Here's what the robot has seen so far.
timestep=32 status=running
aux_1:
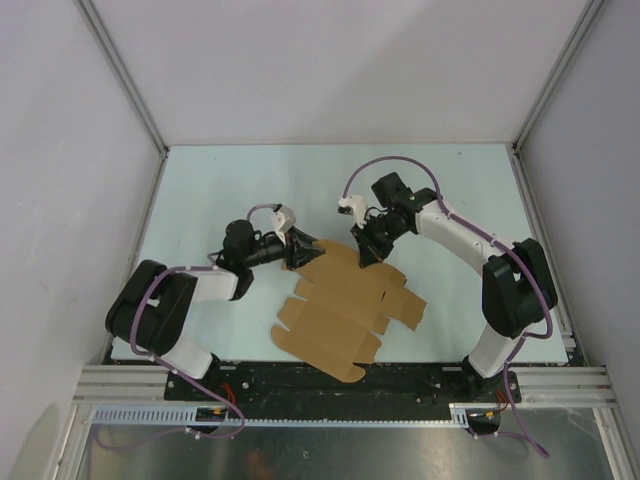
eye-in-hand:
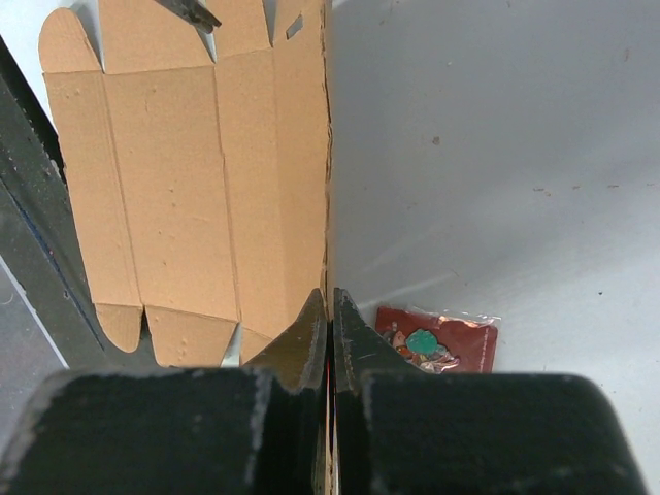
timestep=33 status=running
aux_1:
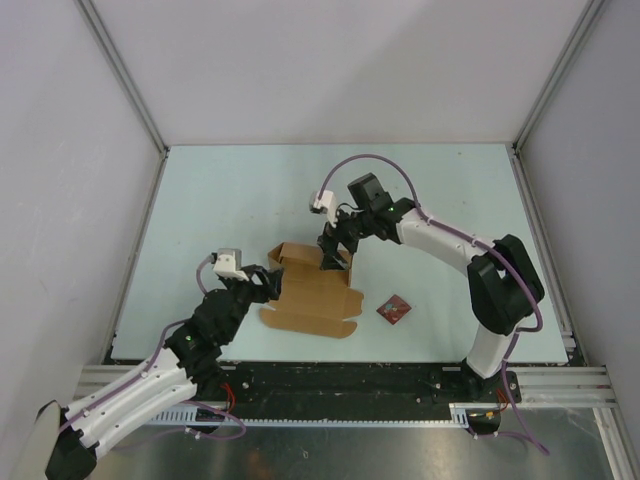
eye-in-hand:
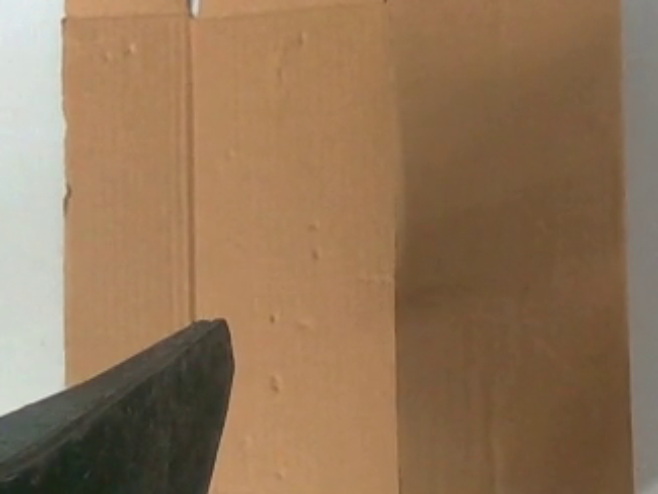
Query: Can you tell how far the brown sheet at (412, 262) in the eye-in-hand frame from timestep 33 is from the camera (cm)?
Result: 16.4 cm or so.
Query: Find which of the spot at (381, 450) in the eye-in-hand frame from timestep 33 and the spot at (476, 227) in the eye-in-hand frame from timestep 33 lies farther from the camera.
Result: The spot at (381, 450) in the eye-in-hand frame from timestep 33 is deeper.
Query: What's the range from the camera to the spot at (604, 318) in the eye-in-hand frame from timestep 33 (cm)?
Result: Close to 15.1 cm.
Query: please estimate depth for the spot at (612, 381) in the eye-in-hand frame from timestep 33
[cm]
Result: 15.0 cm, roughly.
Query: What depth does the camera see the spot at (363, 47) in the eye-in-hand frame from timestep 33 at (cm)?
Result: Depth: 28.0 cm.
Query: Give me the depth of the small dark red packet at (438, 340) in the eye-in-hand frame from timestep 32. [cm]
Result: Somewhere near 24.4 cm.
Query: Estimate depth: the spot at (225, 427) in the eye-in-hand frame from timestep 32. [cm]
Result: About 3.3 cm.
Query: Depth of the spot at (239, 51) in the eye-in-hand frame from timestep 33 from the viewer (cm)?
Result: Somewhere near 29.7 cm.
